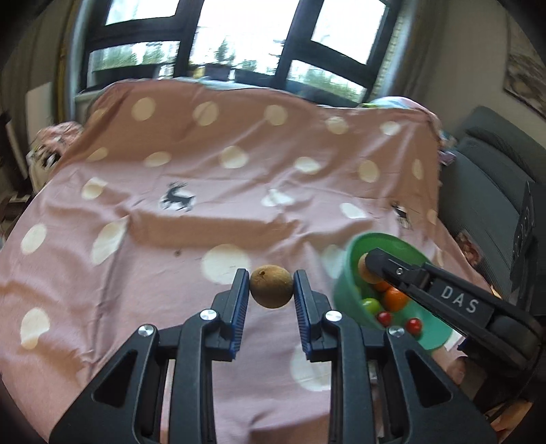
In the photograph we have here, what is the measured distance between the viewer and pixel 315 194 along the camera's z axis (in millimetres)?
488

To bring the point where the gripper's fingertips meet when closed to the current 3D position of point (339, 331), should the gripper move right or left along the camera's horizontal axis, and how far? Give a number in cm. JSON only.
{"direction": "right", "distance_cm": 2.5}

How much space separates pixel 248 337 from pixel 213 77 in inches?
52.16

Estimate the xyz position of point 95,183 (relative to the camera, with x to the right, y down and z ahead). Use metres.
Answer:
(-0.367, -0.081, 0.310)

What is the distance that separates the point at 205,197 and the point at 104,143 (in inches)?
15.33

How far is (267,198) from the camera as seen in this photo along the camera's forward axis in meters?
0.417

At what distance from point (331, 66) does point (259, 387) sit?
146.8 centimetres

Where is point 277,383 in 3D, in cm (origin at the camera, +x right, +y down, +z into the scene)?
(0.4, 16.8, 17.3)

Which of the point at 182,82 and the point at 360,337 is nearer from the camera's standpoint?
the point at 360,337

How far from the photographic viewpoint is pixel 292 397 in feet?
0.520

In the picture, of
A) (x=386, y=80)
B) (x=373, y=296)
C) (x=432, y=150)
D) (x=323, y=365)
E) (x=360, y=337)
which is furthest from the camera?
(x=386, y=80)

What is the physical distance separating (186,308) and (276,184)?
0.326 m

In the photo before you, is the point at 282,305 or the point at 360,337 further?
the point at 282,305

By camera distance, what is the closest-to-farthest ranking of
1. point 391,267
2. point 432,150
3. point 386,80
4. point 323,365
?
point 391,267 < point 323,365 < point 432,150 < point 386,80

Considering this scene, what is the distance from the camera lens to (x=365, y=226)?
433 millimetres

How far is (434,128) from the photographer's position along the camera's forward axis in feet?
1.690

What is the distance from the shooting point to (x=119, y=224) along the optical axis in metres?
0.244

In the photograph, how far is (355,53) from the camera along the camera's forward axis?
3.154ft

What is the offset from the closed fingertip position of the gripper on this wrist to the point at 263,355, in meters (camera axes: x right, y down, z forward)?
(-0.011, 0.110, 0.066)

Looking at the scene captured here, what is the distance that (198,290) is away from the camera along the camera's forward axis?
0.804 feet

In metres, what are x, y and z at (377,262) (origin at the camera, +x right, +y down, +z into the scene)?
(0.072, 0.027, 0.130)

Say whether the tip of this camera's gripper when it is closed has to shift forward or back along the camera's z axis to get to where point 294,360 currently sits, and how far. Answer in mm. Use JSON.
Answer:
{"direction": "forward", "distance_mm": 64}

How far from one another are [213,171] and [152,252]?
247 mm

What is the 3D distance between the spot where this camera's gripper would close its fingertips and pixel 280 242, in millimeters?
194

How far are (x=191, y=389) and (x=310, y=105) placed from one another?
0.703m

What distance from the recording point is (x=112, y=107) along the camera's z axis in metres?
0.384

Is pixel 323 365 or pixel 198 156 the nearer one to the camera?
pixel 323 365
